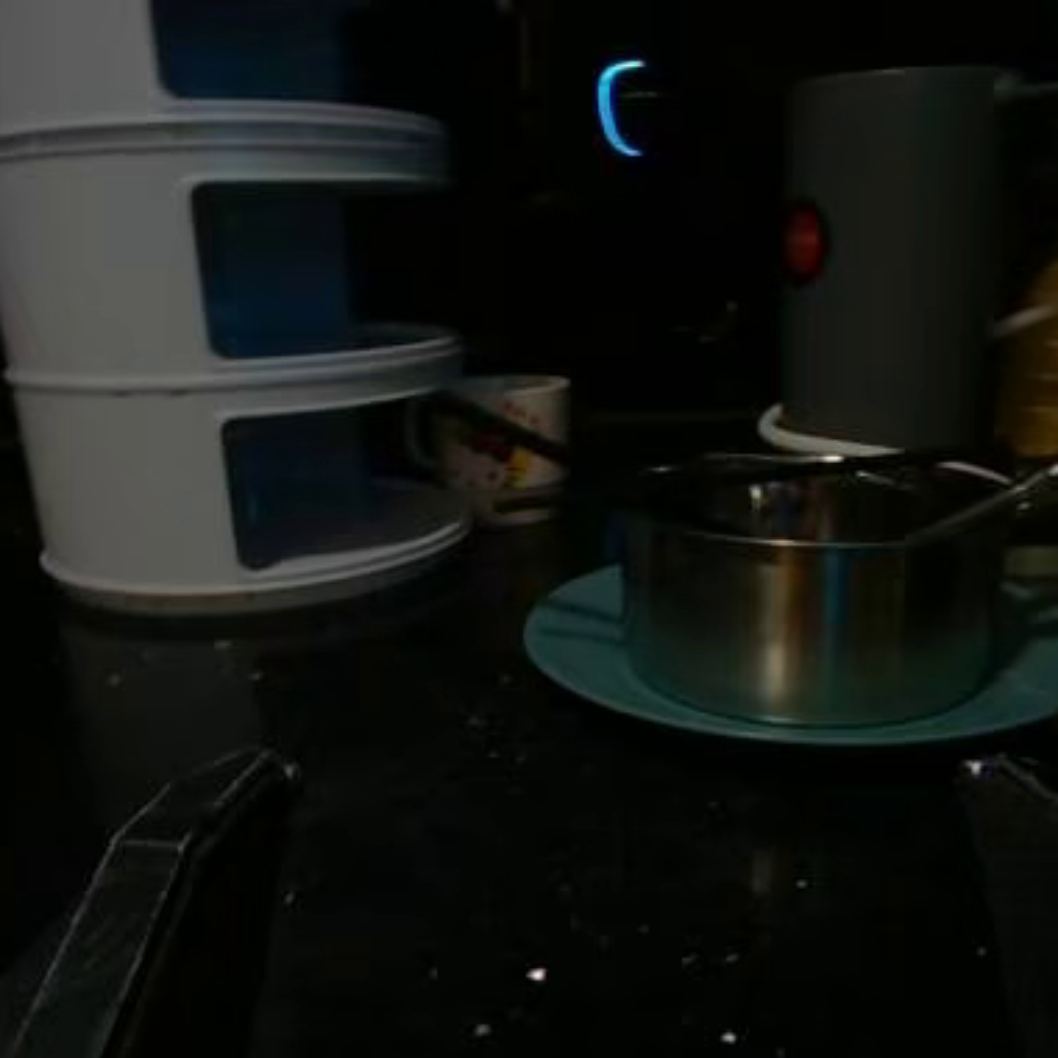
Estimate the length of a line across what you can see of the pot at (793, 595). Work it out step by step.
Physical span ≈ 13.2 cm
Edge pixels: (627, 595), (998, 595)
Span in pixels = 998 - 627 = 371 px
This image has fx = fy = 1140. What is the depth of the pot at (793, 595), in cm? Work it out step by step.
Distance from the camera = focal length × physical span / span in pixels = 1140 × 13.2 / 371 = 40.6 cm
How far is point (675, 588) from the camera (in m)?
0.400
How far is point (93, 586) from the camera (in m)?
0.537
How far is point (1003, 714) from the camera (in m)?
0.372
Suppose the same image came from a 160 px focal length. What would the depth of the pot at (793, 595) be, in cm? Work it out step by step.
Distance from the camera = focal length × physical span / span in pixels = 160 × 13.2 / 371 = 5.7 cm
